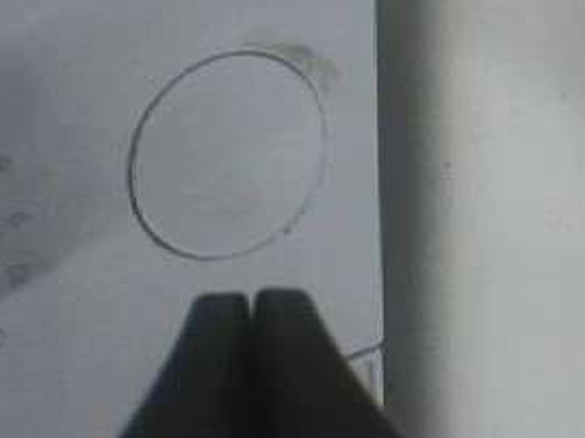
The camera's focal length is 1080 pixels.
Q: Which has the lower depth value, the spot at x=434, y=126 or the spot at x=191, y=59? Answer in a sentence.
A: Between the spot at x=434, y=126 and the spot at x=191, y=59, the lens is nearest to the spot at x=191, y=59.
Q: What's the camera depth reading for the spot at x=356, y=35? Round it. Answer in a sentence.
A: Along the camera's viewing axis, the spot at x=356, y=35 is 0.18 metres out.
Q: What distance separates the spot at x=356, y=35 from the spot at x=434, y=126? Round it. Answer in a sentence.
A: The distance from the spot at x=356, y=35 to the spot at x=434, y=126 is 0.03 metres.
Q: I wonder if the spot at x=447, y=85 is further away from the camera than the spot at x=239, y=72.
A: yes
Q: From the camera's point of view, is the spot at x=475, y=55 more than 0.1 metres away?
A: yes
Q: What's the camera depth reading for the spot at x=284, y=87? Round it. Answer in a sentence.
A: Along the camera's viewing axis, the spot at x=284, y=87 is 0.17 metres out.
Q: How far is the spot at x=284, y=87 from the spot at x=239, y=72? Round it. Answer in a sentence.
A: distance from the spot at x=284, y=87 to the spot at x=239, y=72 is roughly 0.01 metres
